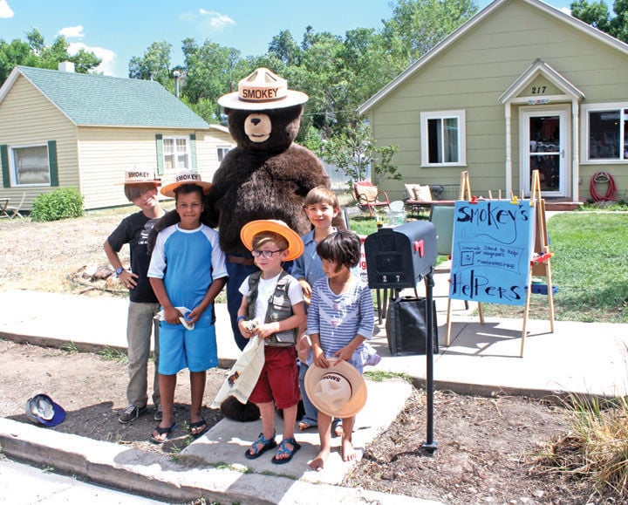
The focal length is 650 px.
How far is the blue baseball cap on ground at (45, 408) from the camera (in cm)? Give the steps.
Edges: (29, 399), (59, 424)
True span ≈ 28.2 cm
Apparent span = √((59 - 29)² + (424 - 399)²) = 39 px
Depth = focal length · true span / apparent span = 650 · 28.2 / 39 = 470.0 cm
